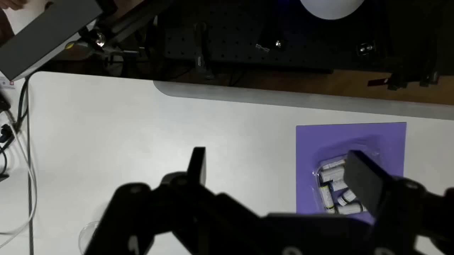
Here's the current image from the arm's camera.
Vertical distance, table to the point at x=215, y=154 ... 0.0 inches.
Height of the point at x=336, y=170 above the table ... 1.4 inches.
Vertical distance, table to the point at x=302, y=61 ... 0.0 inches.
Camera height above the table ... 24.9 inches.
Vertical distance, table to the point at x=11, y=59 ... 6.8 inches.
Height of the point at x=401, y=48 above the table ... 1.5 inches.
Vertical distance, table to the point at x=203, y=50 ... 0.7 inches.
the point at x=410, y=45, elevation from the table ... 1.9 inches.
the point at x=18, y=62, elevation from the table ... 6.8 inches.
